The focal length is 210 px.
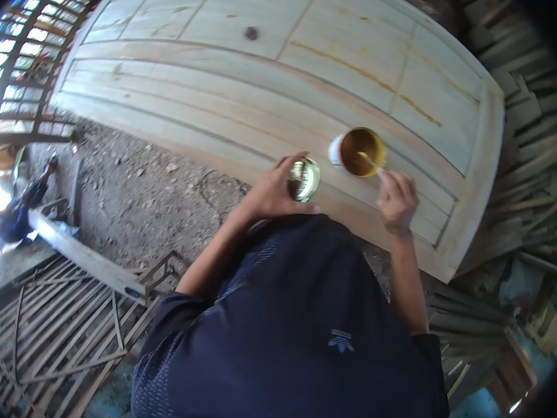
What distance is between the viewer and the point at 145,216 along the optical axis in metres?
1.477

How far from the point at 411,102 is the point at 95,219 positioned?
96.77 inches

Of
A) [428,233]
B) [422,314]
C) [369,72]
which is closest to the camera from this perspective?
[422,314]

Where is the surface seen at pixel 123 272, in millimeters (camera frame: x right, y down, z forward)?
(-1036, 426, 1111)

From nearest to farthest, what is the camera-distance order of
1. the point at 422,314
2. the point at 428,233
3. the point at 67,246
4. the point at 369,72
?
1. the point at 422,314
2. the point at 369,72
3. the point at 428,233
4. the point at 67,246

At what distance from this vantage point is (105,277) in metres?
1.047

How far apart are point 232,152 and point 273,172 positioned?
0.185 meters

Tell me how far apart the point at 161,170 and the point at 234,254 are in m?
1.307

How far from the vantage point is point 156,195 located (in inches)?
56.51

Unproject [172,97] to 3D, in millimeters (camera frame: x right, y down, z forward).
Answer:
(-294, -320, 493)

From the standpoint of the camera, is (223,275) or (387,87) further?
(387,87)

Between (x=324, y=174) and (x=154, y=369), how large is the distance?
0.517 metres

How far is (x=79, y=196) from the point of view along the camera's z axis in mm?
1493

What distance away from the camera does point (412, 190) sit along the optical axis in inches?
13.94

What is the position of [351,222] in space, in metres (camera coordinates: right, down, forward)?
(0.191, 0.033, 0.539)

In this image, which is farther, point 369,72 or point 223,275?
point 369,72

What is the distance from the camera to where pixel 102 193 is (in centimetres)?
148.1

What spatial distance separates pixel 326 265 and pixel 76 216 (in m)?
2.597

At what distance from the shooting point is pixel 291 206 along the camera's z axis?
15.22 inches

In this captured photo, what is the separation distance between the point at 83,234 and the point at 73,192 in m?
0.484

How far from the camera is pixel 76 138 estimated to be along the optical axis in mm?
1262

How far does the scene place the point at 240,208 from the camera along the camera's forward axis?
0.381 meters

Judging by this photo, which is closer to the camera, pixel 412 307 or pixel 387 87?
pixel 412 307
